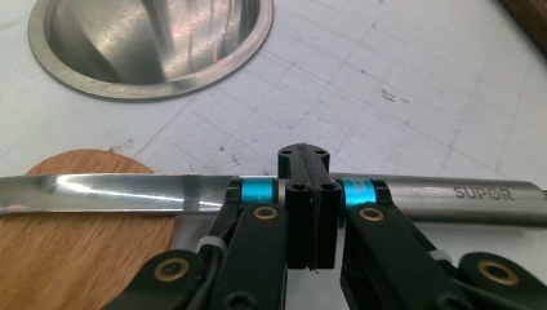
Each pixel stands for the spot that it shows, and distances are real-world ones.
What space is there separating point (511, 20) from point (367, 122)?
0.469ft

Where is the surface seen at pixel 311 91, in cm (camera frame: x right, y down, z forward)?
(2.1, -3.5, 15.6)

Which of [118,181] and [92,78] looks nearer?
[118,181]

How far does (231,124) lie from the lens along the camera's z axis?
5.65 inches

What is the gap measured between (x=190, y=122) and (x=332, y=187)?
0.306 ft

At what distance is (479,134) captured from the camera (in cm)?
14.7

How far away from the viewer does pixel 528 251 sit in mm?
121

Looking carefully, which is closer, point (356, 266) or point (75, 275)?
point (356, 266)

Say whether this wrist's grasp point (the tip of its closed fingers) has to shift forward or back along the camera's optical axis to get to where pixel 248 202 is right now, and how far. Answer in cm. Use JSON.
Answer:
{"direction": "back", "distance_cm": 3.4}

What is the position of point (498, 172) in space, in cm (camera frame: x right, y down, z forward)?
(11.1, 0.9, 13.7)

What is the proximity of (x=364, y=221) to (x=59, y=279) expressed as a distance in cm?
11.1

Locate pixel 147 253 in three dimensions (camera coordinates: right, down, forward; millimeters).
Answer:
(-49, 38, 108)

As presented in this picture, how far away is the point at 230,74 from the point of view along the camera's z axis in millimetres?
157

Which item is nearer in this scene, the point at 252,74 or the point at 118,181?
the point at 118,181

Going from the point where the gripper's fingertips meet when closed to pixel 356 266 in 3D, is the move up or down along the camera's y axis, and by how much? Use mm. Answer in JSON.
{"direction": "down", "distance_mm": 20}

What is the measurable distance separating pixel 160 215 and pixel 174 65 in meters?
0.091

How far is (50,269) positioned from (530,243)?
0.648 feet

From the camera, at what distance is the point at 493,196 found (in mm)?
98

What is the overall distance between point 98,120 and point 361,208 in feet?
0.443

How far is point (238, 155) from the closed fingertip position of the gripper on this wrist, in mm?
36

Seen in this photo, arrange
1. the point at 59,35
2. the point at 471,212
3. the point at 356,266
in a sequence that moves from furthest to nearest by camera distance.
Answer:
the point at 59,35 > the point at 471,212 > the point at 356,266

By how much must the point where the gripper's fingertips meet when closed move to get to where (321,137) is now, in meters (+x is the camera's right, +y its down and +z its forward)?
(0.015, -0.016, 0.029)

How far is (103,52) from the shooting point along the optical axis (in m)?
0.158

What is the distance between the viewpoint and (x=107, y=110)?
0.144 metres

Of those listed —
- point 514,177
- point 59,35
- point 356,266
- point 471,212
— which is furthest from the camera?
point 59,35

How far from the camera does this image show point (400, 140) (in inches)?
5.65

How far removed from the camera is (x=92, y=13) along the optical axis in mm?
169
